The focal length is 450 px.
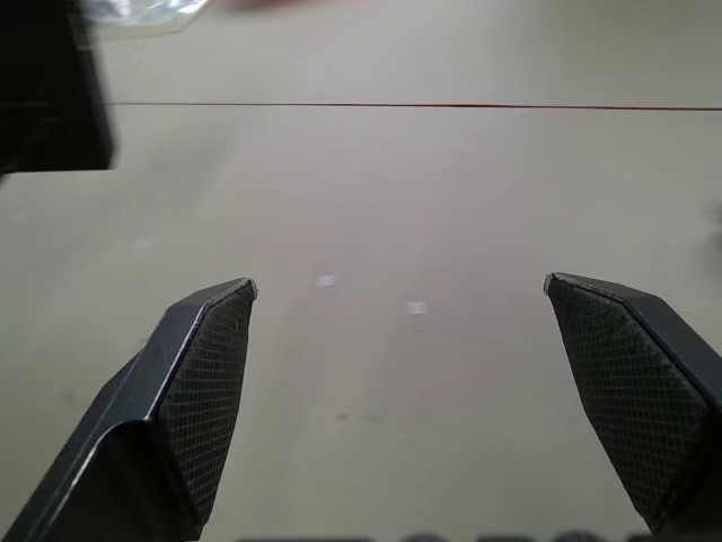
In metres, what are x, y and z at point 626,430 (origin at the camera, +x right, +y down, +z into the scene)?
(0.043, 0.026, 0.071)

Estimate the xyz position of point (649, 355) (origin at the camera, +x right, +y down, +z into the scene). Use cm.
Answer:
(4.4, 1.3, 6.6)

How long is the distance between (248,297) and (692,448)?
0.078 m

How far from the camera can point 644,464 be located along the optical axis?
0.066m

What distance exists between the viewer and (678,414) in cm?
6.1

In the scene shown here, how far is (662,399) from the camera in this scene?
0.063 m

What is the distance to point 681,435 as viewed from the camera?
0.196 feet

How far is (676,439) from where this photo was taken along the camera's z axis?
6.1 centimetres

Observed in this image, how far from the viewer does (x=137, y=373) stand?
62 mm

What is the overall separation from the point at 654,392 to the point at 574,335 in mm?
25

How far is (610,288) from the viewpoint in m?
0.081

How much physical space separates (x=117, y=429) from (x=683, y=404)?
2.92 inches

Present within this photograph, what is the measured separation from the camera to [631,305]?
73 millimetres

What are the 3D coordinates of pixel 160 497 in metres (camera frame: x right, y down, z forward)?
(-0.027, 0.031, 0.061)

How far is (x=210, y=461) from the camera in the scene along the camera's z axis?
0.225ft

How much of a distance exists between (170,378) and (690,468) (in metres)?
0.071
